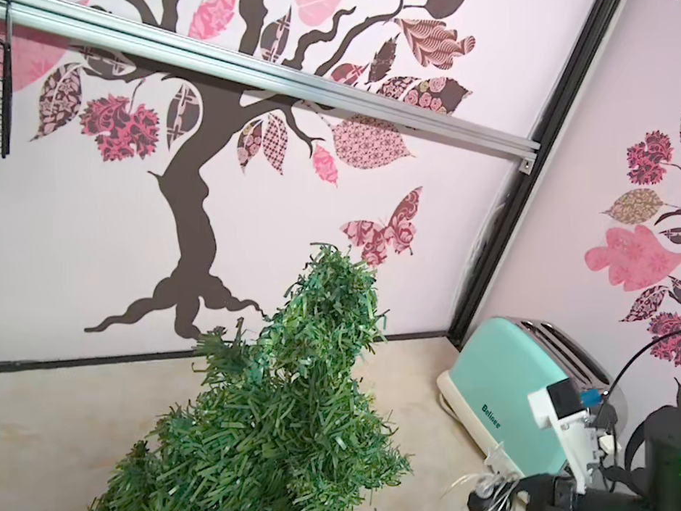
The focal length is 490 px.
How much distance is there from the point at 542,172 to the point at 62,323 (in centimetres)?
87.2

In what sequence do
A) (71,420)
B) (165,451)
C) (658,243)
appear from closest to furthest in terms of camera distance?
(165,451) → (71,420) → (658,243)

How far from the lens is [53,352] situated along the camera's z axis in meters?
0.736

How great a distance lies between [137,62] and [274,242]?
1.027 feet

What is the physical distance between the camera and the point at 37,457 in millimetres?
583

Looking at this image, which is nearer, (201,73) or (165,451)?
(165,451)

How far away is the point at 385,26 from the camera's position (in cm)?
72.9

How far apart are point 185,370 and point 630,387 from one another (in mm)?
746

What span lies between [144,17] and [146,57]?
0.138 ft

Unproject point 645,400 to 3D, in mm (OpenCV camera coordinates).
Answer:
(531, 235, 770)

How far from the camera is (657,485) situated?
0.326 meters

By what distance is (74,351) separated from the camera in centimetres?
75.0

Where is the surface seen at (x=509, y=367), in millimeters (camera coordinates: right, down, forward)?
(280, 173, 760)

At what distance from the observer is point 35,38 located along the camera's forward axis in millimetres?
565

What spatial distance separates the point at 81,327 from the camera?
74.1 centimetres

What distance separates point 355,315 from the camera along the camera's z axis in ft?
0.826

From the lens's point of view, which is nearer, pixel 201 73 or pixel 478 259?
pixel 201 73

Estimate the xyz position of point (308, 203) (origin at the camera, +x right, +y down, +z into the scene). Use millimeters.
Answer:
(-46, -80, 830)

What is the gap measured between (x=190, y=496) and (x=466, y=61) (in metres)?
0.749

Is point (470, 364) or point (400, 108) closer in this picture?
point (400, 108)

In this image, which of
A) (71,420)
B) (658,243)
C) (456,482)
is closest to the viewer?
(71,420)

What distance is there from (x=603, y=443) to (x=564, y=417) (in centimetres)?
4.4

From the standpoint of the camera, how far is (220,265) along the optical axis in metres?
0.806
